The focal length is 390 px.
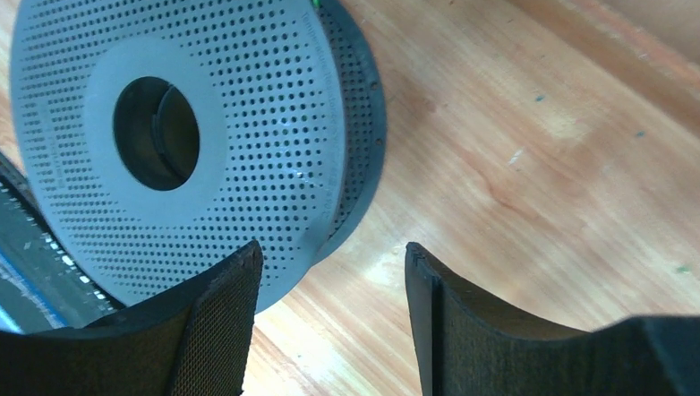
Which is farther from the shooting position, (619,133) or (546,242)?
(546,242)

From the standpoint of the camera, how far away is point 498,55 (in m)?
0.186

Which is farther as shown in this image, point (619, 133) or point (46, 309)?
point (46, 309)

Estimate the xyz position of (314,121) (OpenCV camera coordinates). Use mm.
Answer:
(-14, -30, 153)

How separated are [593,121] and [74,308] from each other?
421mm

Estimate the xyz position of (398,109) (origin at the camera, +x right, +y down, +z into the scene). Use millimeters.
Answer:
(26, -47, 208)

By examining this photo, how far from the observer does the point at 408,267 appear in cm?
13.8

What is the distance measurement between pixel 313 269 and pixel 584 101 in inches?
6.90

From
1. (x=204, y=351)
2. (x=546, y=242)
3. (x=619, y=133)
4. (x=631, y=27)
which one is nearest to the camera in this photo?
(x=204, y=351)

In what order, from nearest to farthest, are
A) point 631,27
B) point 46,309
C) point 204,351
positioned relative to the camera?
point 204,351
point 631,27
point 46,309

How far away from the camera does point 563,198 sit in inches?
7.46

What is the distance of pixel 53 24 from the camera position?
19.0cm

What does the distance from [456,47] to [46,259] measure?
0.383 m

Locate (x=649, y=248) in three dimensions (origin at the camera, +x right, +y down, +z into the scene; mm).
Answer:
(142, 24, 181)

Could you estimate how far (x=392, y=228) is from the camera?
0.224m

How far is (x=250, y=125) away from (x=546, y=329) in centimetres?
13.5

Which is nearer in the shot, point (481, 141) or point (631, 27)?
point (631, 27)

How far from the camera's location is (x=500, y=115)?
191 millimetres

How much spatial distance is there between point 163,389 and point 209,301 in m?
0.025

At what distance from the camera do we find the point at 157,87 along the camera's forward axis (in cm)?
19.3

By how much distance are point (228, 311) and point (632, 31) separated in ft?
0.510

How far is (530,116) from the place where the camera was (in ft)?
0.613

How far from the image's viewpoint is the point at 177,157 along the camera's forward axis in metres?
0.211
